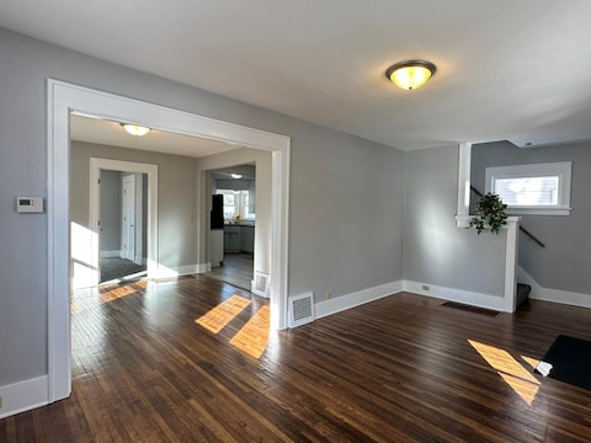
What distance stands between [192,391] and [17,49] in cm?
261

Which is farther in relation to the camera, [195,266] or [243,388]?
[195,266]

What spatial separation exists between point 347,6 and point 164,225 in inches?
239

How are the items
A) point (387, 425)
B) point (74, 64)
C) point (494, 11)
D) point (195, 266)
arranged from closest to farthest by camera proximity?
point (494, 11) < point (387, 425) < point (74, 64) < point (195, 266)

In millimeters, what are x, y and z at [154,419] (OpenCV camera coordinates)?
(-901, 1287, 2298)

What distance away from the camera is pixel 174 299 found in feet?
17.0

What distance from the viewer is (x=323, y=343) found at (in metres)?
3.45

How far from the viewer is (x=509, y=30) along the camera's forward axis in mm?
1850

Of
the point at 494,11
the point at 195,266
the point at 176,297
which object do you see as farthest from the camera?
the point at 195,266

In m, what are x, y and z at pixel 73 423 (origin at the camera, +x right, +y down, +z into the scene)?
(-1.39, 1.28, 2.29)

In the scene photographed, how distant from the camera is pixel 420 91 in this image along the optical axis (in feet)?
9.49

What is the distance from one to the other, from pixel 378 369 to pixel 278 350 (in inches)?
39.3

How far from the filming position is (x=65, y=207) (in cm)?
255

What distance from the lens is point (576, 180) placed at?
15.1ft

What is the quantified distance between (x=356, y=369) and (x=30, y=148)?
2918mm

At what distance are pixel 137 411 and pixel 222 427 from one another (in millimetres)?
636

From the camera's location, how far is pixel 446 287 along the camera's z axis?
5.10m

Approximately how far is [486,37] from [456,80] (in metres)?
0.66

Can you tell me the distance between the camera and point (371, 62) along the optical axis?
93.5 inches

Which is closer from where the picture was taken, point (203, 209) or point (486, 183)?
point (486, 183)

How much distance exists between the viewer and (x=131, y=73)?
2804 millimetres

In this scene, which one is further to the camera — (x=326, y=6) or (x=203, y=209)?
(x=203, y=209)

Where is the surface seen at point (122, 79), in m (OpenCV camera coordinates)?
(-1.32, -1.11, 2.77)
